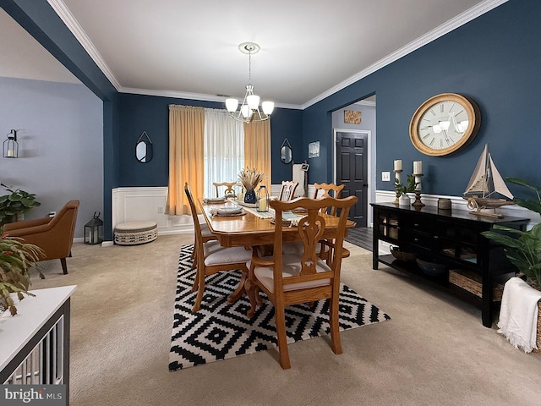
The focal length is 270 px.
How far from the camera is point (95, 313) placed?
217 centimetres

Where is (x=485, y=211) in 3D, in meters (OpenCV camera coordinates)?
(1.77, 0.07, 2.22)

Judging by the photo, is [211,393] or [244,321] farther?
[244,321]

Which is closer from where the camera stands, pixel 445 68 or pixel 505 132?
pixel 505 132

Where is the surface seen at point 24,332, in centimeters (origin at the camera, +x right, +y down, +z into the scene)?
(-74, 39, 82)

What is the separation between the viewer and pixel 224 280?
286 centimetres

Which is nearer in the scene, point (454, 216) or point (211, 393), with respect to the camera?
point (211, 393)

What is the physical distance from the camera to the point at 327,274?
1.67 metres

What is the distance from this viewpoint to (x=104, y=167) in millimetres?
4273

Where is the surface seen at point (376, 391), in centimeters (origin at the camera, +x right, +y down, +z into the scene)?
(54, 96, 139)

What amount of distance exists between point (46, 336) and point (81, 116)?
4.66 m

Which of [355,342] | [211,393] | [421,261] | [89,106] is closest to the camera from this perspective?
[211,393]

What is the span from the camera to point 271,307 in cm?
226

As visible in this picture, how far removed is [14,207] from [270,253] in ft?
13.8

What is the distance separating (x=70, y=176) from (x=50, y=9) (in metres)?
2.86

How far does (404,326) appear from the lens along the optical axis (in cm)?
199

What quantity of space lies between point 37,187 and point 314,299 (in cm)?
490

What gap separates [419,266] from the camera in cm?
272

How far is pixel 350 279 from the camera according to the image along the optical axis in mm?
2895

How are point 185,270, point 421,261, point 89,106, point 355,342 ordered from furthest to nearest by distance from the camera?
1. point 89,106
2. point 185,270
3. point 421,261
4. point 355,342

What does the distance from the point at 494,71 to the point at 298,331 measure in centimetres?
283

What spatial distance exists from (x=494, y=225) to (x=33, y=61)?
5467mm

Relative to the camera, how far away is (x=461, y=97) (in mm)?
2639
